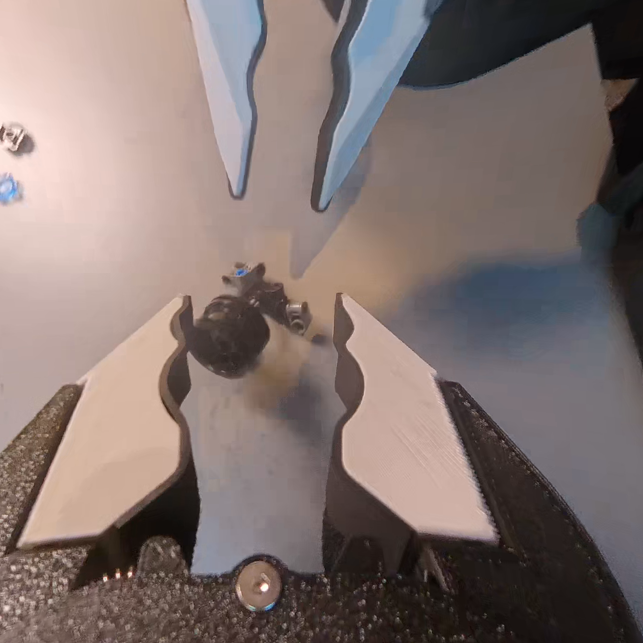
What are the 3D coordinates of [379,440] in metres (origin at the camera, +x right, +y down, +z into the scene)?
(0.011, 0.025, 0.080)

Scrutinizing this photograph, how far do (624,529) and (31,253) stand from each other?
0.305 m

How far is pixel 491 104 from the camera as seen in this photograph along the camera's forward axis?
0.751ft

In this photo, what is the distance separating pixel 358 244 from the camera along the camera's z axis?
0.203 meters

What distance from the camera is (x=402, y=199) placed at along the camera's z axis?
0.693ft

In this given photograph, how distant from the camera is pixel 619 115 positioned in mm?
241

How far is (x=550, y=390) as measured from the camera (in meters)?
0.193

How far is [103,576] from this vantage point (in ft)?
0.177

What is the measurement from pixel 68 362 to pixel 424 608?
0.186 meters

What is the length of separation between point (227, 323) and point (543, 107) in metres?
0.207

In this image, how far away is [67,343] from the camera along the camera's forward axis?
17.6cm

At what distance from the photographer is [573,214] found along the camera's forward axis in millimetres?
217

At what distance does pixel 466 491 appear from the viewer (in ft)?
0.235

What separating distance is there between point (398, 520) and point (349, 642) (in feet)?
0.072

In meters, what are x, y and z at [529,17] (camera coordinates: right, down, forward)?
(0.103, -0.155, 0.225)

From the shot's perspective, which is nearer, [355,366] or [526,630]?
[526,630]

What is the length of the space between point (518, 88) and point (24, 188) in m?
0.272

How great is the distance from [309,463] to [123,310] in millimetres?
117

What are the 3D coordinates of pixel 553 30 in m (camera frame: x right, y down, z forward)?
(0.119, -0.153, 0.234)
